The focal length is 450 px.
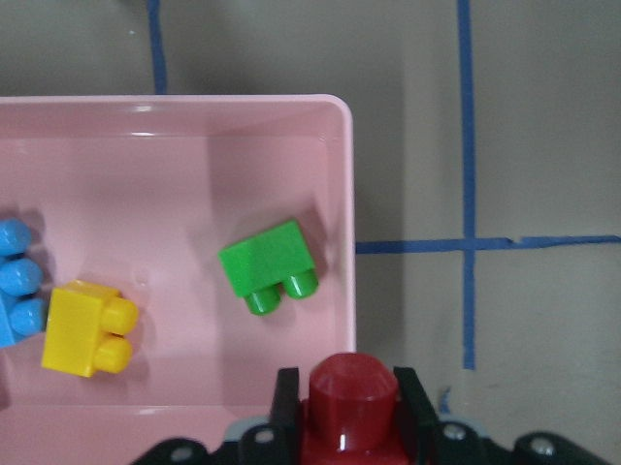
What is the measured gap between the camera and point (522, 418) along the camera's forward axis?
0.38m

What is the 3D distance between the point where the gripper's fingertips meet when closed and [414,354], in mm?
229

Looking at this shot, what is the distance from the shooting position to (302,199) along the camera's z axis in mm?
359

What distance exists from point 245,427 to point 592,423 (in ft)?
1.25

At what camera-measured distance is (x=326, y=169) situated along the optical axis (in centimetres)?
35.7

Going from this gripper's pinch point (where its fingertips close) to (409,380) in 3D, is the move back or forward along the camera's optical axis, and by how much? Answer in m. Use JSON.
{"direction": "back", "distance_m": 0.023}

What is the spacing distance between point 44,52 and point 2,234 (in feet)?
0.48

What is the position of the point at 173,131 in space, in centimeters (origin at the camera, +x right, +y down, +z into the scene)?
(-10.6, -7.8, 34.5)

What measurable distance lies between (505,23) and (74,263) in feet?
1.28

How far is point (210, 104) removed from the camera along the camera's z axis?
0.884ft

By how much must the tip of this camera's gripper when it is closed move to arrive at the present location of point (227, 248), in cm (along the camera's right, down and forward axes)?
(-7.4, -4.6, 17.3)

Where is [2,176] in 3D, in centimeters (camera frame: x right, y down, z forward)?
(-24.8, -4.5, 35.9)

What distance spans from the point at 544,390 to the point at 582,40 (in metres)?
0.28

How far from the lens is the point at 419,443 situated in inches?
4.34

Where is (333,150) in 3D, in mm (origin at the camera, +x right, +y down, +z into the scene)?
(15, -60, 331)

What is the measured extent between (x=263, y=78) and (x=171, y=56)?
74 millimetres

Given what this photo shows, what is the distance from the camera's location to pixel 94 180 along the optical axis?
35.9 cm

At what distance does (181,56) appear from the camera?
35.1 cm

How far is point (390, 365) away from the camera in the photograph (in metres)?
0.37

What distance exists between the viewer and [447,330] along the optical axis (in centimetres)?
37.1

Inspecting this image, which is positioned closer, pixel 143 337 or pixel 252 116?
pixel 252 116

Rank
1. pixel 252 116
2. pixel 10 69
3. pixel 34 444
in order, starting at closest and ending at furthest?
pixel 252 116 < pixel 34 444 < pixel 10 69

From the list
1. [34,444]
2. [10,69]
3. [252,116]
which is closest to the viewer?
[252,116]

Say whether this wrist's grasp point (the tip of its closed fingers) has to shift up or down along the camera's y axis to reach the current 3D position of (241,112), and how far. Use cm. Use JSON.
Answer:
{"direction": "up", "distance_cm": 13.4}

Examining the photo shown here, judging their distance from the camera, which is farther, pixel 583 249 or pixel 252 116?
pixel 583 249

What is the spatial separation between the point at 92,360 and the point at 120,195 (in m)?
0.13
